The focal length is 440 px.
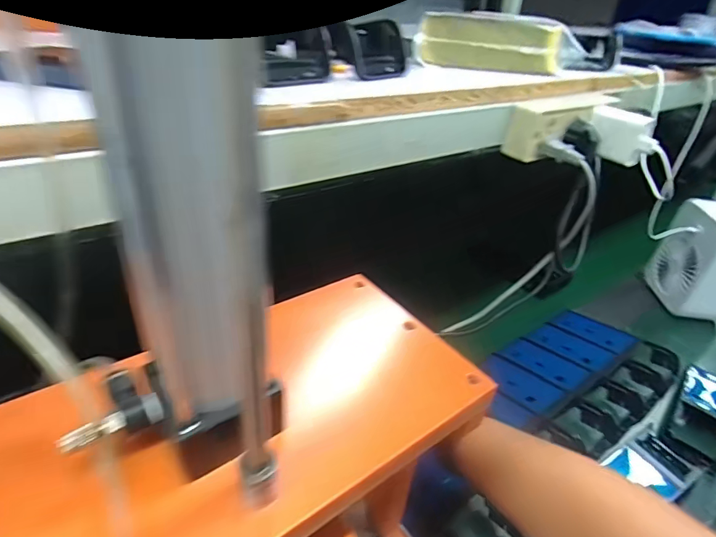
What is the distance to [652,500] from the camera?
1.013 feet

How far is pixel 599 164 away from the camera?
0.547 metres

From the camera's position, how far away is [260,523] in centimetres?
16.3

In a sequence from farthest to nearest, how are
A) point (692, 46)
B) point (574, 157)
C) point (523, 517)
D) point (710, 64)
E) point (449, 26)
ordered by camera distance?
point (692, 46) → point (710, 64) → point (449, 26) → point (574, 157) → point (523, 517)

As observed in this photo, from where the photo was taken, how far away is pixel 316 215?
0.553 metres

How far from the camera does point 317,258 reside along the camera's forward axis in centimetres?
56.2

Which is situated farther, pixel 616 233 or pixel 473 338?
pixel 616 233

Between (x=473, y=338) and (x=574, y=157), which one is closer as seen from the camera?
(x=574, y=157)

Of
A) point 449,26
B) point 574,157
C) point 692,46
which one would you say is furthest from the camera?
point 692,46

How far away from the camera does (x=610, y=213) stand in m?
0.932

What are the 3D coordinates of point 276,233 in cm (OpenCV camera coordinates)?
(-10.4, -4.5, 55.9)

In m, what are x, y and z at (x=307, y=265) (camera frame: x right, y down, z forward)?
(-0.065, -0.004, 0.563)

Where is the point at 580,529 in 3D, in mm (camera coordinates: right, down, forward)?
(166, 195, 325)

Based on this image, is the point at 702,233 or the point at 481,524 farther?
the point at 702,233

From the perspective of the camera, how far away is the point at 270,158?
0.292 m

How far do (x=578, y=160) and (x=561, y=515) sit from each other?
0.310 m

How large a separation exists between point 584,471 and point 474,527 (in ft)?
0.842

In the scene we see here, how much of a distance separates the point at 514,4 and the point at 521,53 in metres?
1.558

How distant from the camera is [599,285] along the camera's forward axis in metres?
1.033

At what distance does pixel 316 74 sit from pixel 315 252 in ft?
0.789

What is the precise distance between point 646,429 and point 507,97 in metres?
0.525

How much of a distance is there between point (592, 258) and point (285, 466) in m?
1.021

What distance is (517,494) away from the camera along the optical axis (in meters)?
0.367
